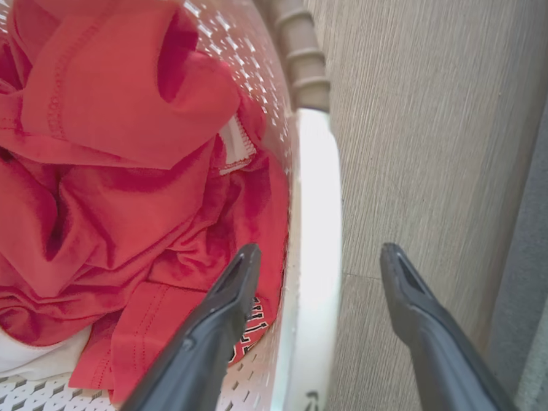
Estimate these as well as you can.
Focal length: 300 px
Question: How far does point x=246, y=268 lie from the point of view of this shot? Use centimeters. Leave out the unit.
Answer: 9.5

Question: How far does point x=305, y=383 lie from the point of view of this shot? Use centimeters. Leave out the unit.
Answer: 6.7

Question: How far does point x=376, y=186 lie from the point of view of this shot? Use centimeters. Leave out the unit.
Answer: 21.8

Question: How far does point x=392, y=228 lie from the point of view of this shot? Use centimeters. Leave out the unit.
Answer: 21.8

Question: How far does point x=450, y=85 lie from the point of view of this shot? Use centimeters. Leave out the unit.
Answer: 19.8

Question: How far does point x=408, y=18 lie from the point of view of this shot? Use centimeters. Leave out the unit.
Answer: 19.7

